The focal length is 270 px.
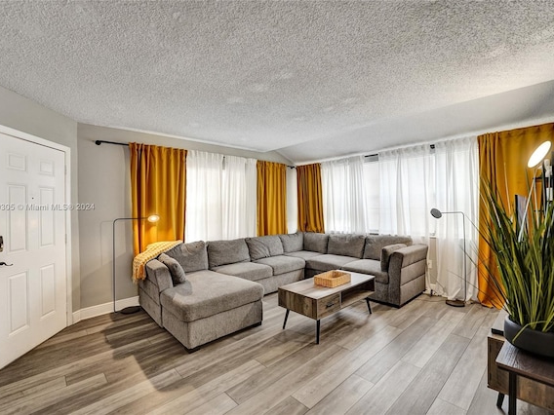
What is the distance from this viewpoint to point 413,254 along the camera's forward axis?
3.72 m

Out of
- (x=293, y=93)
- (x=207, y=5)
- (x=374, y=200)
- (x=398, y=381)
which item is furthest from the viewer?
(x=374, y=200)

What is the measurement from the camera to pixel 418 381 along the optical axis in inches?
81.0

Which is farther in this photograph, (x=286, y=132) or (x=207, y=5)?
(x=286, y=132)

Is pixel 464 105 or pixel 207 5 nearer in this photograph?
pixel 207 5

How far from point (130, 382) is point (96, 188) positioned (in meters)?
2.40

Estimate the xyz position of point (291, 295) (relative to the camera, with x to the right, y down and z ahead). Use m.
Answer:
(0.15, 0.94, 2.94)

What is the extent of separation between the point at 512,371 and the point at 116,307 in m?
4.02

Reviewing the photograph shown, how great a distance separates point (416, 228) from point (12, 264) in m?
4.85

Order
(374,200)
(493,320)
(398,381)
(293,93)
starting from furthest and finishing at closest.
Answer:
(374,200) > (493,320) > (293,93) > (398,381)

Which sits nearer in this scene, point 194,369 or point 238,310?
point 194,369

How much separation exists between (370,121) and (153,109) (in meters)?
2.58

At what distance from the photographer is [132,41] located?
178 cm

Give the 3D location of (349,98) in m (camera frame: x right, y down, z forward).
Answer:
(0.74, -1.11, 2.78)

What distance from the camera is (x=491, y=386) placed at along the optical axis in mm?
1717

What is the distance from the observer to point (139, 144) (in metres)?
3.76

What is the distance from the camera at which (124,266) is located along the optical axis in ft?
12.2

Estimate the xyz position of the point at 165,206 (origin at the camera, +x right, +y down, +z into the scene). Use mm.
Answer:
(-1613, -21, 4007)

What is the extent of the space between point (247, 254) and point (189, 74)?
3.01 meters

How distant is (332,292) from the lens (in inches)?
112

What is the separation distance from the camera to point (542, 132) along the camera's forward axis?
124 inches

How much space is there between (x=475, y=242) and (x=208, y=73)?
383 centimetres

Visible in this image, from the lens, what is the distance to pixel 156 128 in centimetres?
373
